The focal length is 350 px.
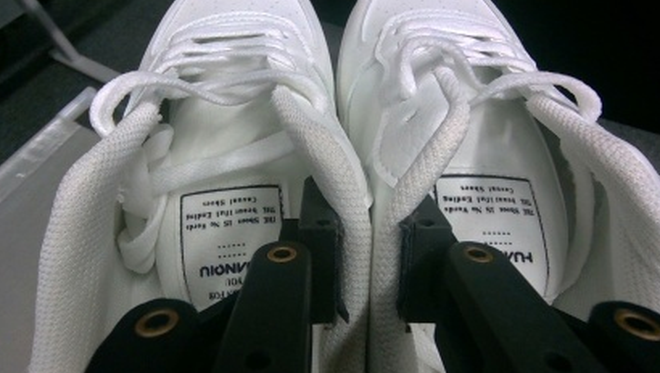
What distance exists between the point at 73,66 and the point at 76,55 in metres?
0.068

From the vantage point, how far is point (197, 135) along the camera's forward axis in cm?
14.6

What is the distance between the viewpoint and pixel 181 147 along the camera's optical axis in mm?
143

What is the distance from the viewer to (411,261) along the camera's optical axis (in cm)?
8.2

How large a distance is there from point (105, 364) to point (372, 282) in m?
0.057

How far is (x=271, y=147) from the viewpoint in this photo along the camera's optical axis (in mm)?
140

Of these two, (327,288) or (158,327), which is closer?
(158,327)

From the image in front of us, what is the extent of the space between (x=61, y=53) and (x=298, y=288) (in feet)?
5.970

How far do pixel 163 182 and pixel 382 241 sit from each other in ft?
0.289

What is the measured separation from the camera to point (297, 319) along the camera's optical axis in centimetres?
5.6

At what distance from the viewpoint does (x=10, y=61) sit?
4.452 feet

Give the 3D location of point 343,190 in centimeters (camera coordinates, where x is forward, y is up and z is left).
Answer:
(9.1, -0.1, -0.3)

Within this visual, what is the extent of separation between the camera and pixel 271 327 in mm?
55

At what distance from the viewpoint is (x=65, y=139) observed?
0.276 meters

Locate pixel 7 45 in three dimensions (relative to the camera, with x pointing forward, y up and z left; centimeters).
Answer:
(140.4, 57.3, 131.2)

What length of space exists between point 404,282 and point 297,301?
0.107 feet

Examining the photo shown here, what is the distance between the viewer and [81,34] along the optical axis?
1584 mm

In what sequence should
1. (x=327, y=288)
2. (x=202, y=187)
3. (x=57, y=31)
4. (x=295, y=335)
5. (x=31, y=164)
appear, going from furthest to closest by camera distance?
(x=57, y=31)
(x=31, y=164)
(x=202, y=187)
(x=327, y=288)
(x=295, y=335)

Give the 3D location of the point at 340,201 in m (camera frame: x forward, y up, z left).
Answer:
(0.090, -0.004, -0.003)

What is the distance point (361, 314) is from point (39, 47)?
1881 mm

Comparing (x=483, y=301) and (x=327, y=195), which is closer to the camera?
(x=483, y=301)

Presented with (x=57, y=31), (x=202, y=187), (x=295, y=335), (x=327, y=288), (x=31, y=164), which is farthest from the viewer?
(x=57, y=31)

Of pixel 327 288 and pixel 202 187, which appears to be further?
pixel 202 187
